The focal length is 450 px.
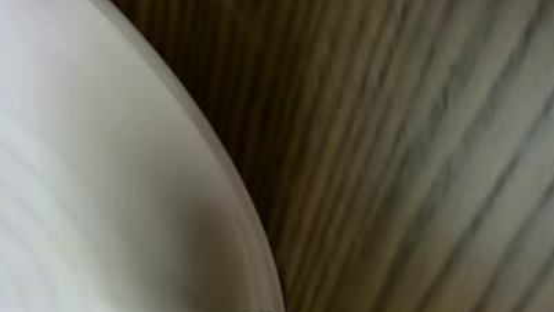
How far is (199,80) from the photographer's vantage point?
0.081m

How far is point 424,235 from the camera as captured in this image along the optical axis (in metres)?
0.093

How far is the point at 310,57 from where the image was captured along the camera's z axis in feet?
0.256

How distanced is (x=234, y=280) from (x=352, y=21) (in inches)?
2.33

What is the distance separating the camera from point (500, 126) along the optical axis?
8.2 centimetres

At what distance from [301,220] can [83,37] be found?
0.177 feet

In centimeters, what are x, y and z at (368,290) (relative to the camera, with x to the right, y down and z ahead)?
(2.1, 3.1, 10.0)

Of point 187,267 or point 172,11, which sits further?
point 187,267

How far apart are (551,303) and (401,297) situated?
3.4 centimetres

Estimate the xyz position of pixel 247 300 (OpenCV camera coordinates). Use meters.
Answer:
(-0.006, 0.032, 0.099)

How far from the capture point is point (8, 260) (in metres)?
0.104

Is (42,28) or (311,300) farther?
(311,300)

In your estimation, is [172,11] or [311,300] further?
[311,300]

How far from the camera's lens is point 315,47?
0.077 metres

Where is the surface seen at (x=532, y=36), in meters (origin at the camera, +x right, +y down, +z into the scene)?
(0.042, -0.020, 0.075)

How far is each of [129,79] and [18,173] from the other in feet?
0.112

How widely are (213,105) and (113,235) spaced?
3.9 cm

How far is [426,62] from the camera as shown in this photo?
7.7cm

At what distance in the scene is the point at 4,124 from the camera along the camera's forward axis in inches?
3.50

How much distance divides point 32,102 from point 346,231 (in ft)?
0.221

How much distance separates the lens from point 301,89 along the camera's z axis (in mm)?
81
